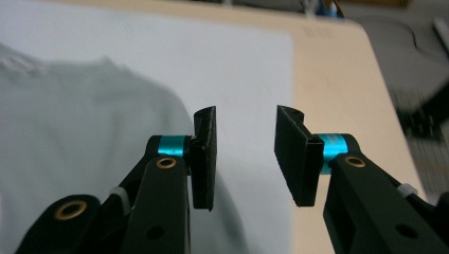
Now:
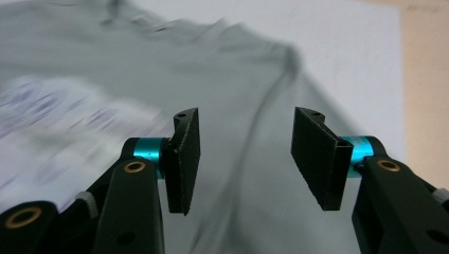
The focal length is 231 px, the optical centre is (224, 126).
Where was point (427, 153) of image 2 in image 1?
hidden
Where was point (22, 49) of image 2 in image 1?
out of view
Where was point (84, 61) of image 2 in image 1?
out of view
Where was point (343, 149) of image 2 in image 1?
on the gripper
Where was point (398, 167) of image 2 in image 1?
on the gripper
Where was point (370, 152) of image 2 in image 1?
on the gripper
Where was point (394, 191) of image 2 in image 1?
on the gripper
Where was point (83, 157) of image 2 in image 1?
out of view
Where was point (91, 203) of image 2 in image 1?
on the gripper
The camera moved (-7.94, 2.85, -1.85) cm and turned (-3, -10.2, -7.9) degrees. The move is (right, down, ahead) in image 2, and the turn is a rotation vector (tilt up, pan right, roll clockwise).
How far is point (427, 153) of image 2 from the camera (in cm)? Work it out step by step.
Match in image 1: hidden, so can't triangulate
Depth by eye ≈ 19.7 cm
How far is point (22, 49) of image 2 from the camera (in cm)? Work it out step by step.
Match in image 1: out of view, so can't triangulate
Depth by eye ≈ 27.2 cm
